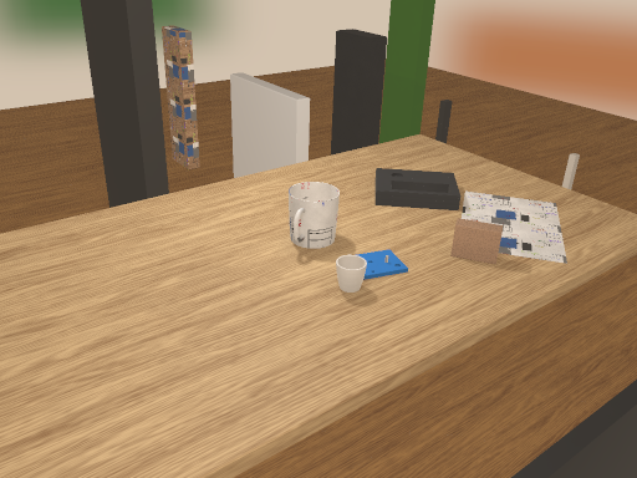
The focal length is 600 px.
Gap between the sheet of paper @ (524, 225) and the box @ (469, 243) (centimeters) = 1.2
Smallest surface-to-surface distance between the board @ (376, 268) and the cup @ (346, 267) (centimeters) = 1.2
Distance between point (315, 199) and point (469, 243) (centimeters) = 31.9
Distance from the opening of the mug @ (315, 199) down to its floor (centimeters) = 9.8
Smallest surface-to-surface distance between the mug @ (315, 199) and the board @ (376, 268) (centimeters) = 6.1
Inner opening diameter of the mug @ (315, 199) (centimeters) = 9.7
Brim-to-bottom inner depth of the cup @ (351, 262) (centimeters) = 4.7
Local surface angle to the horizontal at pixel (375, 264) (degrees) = 0
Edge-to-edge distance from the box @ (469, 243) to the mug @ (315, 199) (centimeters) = 22.7
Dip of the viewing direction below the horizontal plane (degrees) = 28
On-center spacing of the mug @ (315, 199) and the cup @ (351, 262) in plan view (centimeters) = 19.3
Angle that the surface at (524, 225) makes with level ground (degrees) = 0
